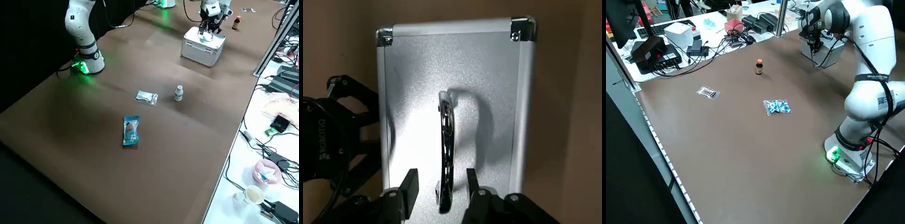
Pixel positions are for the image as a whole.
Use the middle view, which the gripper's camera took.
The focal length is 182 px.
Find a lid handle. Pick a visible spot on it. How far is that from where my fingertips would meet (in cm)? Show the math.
Where the fingertips would meet: at (443, 176), depth ≈ 15.6 cm
Lid handle: at (445, 126), depth ≈ 14.1 cm
Forward = object depth − fingertip depth = 14.1 − 15.6 = -1.5 cm
Right of the fingertips ≈ 0.3 cm
Down from the fingertips ≈ -4.4 cm
Total distance = √(forward² + right² + down²) = √((-1.5)² + 0.3² + (-4.4)²) = 4.7 cm
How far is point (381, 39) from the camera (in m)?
0.18
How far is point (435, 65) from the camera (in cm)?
17.3
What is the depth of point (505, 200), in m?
0.10
